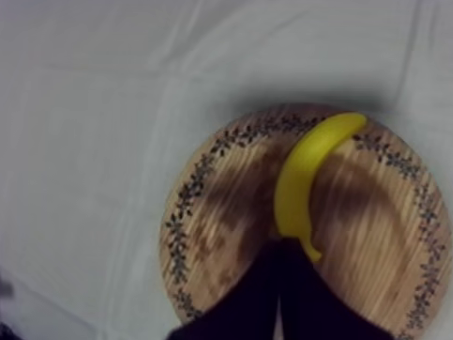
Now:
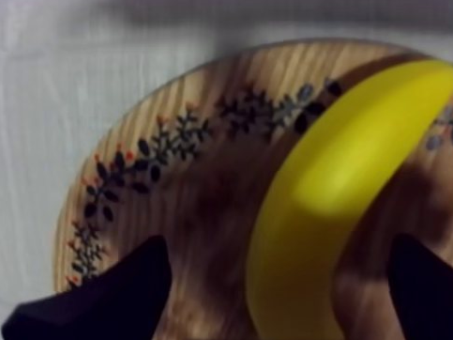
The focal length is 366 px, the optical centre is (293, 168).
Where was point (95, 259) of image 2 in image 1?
[205, 174]
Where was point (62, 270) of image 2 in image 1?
[183, 177]
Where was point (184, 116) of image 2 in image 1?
[268, 120]
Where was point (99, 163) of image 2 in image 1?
[226, 131]
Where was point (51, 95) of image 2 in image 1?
[207, 100]
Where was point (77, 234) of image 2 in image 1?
[201, 160]
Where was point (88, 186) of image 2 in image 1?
[217, 139]
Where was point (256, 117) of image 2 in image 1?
[295, 126]
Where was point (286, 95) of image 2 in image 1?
[307, 120]
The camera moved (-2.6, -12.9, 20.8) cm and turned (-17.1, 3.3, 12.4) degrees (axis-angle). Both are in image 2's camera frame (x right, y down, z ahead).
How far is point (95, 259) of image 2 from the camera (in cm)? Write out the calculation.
Same point in image 1: (205, 174)
Lens distortion: too large to triangulate
Estimated depth: about 15.8 cm
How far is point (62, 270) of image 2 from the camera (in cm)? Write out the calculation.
Same point in image 1: (183, 177)
Lens distortion: too large to triangulate
Estimated depth: about 15.9 cm
